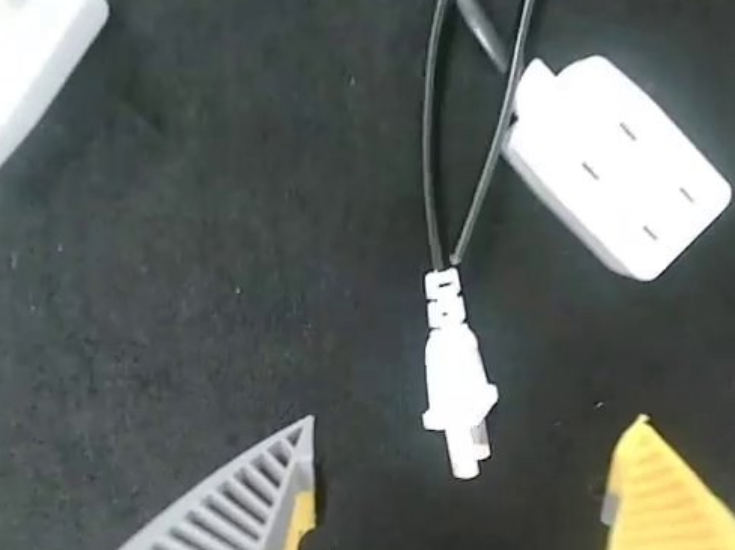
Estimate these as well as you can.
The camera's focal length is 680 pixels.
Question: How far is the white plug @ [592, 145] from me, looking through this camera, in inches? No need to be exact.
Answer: Estimated at 6 in.

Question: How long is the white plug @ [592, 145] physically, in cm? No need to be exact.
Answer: Probably 6 cm.

